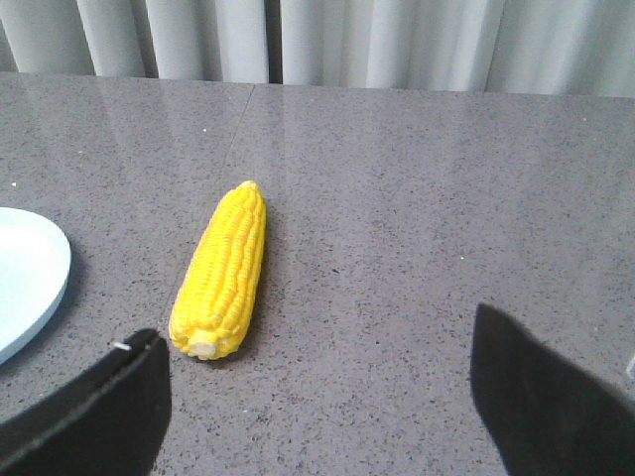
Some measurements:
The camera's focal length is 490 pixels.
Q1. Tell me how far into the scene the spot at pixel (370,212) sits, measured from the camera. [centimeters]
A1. 45.1 centimeters

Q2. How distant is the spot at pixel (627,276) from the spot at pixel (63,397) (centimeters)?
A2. 42.3 centimeters

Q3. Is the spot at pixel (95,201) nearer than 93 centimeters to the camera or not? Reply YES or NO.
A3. YES

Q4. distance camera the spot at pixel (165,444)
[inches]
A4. 11.0 inches

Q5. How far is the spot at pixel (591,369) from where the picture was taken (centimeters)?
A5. 32.3 centimeters

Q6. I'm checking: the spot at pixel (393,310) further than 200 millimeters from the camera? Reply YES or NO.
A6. YES

